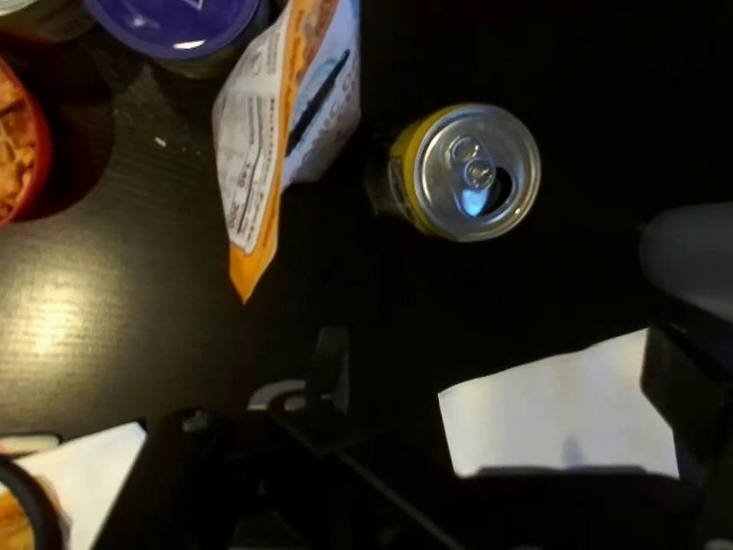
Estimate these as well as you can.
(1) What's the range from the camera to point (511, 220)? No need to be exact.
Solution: 9 inches
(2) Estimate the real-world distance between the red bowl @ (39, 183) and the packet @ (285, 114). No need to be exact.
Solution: 8 inches
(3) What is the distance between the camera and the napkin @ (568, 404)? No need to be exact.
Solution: 16 inches
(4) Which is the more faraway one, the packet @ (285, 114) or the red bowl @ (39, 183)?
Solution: the red bowl
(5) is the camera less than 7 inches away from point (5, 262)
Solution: no
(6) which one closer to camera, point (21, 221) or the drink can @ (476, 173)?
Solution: the drink can @ (476, 173)
